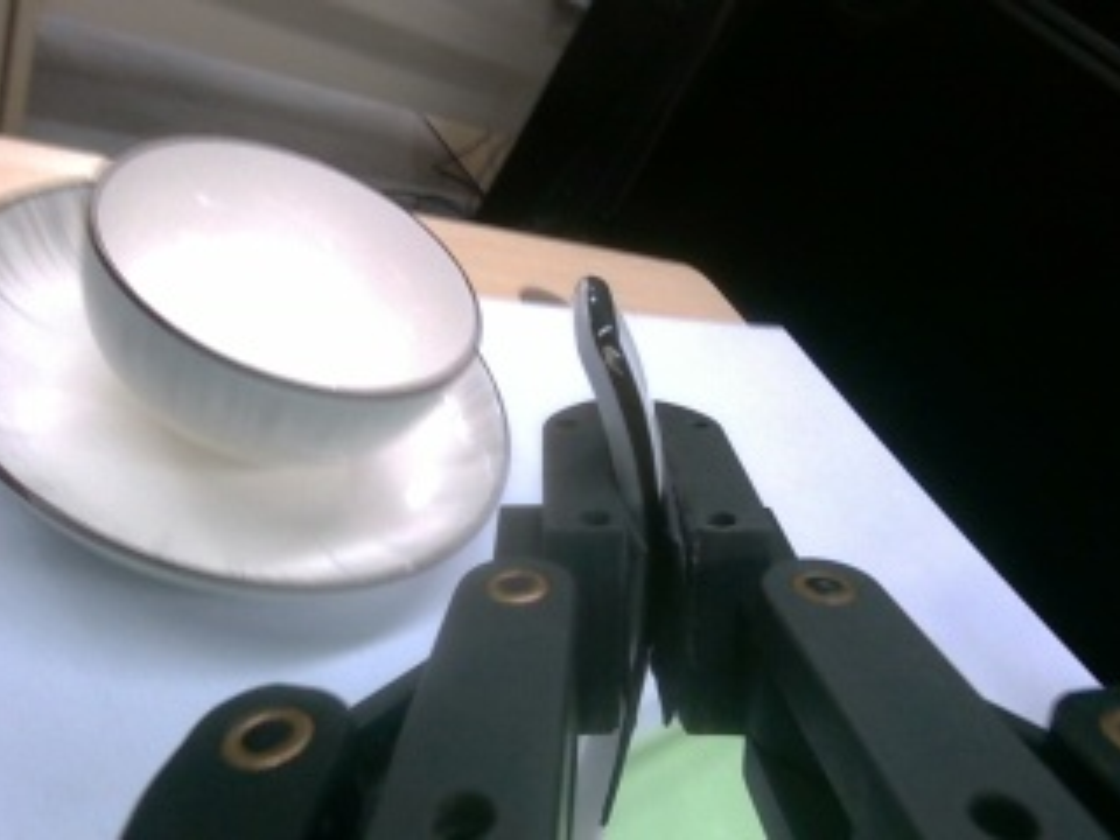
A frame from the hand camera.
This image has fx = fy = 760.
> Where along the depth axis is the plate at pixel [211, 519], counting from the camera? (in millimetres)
Roughly 228 millimetres.
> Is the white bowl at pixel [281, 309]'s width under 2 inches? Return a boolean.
false
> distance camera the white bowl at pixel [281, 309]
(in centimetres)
Looks like 23.7 centimetres.
